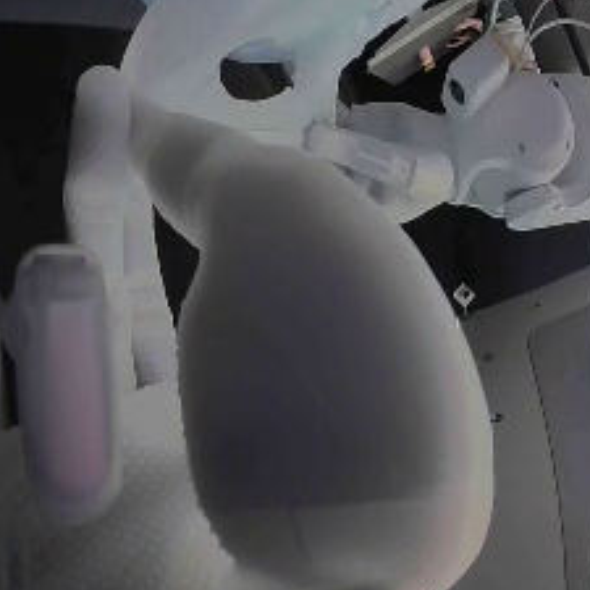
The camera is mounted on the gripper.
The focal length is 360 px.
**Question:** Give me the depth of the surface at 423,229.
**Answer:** About 289cm

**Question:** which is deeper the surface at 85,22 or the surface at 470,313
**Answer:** The surface at 470,313

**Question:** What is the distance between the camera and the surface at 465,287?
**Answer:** About 286cm

